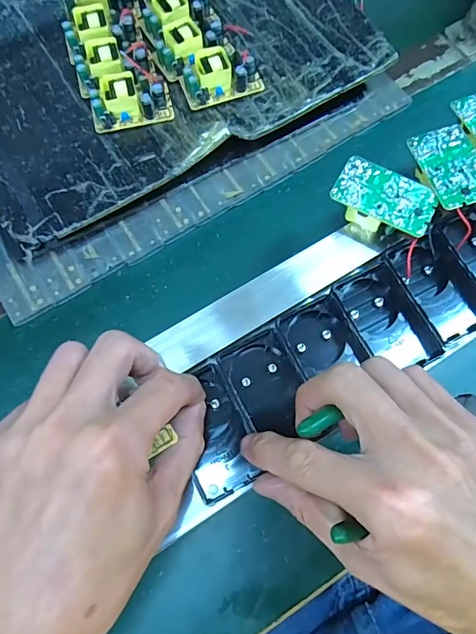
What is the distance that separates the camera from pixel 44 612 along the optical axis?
0.526 ft

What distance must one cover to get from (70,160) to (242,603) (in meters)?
0.348

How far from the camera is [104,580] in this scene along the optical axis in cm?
17.1

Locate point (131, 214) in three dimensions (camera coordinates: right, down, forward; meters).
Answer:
(-0.090, -0.086, 0.366)

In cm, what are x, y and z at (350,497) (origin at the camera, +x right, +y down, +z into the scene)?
(4.8, 7.8, 18.7)

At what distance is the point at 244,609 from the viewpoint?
29.4 centimetres

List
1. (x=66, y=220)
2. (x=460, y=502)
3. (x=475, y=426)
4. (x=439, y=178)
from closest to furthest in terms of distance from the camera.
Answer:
1. (x=460, y=502)
2. (x=475, y=426)
3. (x=439, y=178)
4. (x=66, y=220)

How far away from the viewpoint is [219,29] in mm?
357

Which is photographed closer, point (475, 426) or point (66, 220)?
point (475, 426)

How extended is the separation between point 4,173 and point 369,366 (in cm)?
30.7

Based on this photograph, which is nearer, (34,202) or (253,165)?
(34,202)

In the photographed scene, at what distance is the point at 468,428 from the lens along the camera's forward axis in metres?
0.208

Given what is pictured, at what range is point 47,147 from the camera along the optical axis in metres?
0.347

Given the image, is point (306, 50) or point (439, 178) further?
point (306, 50)

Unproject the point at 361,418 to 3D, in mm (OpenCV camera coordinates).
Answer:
(57, 46, 199)

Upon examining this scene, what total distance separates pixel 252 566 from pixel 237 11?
45.5cm

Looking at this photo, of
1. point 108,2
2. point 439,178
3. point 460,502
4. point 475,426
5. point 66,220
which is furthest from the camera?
point 108,2

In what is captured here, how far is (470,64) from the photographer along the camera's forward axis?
0.425 m

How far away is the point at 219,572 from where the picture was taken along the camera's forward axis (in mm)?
301

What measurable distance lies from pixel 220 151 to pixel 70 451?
0.290 metres

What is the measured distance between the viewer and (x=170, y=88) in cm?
36.4

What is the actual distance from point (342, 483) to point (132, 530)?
9.0cm

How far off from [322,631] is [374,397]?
28.4cm
